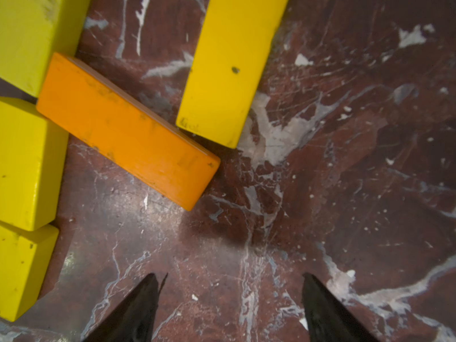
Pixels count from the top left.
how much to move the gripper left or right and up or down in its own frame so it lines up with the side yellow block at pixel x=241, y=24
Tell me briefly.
Go 0.005 metres right and 0.103 metres up.
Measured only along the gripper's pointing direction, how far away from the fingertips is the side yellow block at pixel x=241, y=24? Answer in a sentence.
Ignoring sideways offset, the side yellow block at pixel x=241, y=24 is ahead of the fingertips along the gripper's pointing direction by 0.033 metres.
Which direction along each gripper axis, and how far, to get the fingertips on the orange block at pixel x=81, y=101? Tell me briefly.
Shift 0.069 metres left, 0.075 metres up and 0.031 metres forward.
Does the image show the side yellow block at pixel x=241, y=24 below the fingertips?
Nope.
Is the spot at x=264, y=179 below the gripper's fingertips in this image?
Nope.
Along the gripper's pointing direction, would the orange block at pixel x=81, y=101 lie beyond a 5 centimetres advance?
nope
